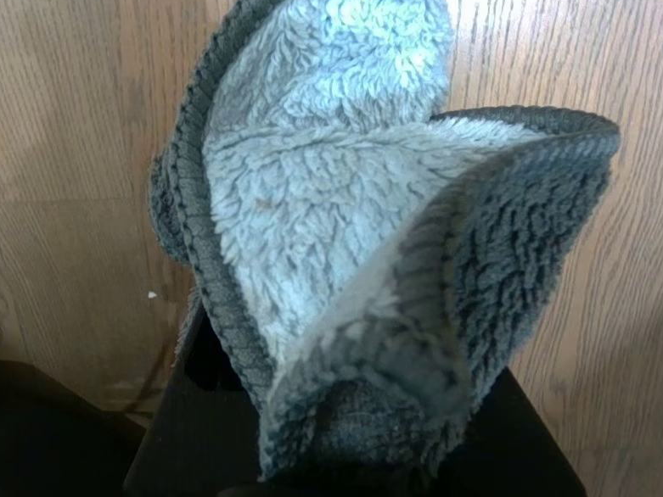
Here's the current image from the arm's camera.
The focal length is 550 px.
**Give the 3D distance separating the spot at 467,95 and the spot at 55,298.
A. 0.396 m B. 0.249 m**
A.

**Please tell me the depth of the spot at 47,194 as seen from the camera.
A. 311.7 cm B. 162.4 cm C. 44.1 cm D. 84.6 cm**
C.

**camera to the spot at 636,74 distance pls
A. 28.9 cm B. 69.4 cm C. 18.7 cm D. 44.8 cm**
D.

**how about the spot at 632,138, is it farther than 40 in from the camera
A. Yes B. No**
B.

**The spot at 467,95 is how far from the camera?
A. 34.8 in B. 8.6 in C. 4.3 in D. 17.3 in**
D.

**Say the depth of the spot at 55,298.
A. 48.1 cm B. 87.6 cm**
A.

